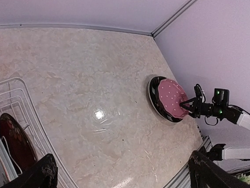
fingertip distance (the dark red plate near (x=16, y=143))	10.3 inches
